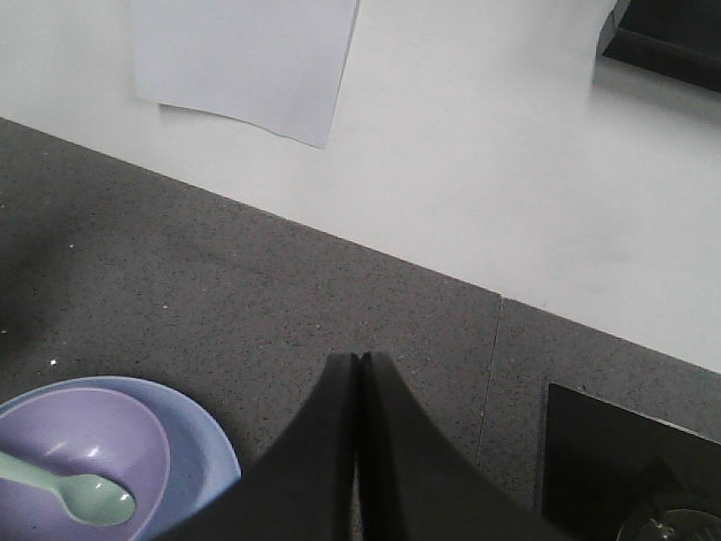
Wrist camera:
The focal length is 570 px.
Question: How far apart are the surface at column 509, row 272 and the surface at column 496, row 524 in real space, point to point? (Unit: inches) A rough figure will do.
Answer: It comes to 23 in.

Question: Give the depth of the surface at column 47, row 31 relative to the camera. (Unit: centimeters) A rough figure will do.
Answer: The surface at column 47, row 31 sits about 61 cm away.

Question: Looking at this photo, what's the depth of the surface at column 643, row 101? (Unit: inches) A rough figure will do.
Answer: Maybe 19 in.

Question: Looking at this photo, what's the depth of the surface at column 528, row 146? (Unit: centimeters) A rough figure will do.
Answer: Estimated at 53 cm.

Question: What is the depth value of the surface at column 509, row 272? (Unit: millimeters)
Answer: Somewhere near 636 mm.

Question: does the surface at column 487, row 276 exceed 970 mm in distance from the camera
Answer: No

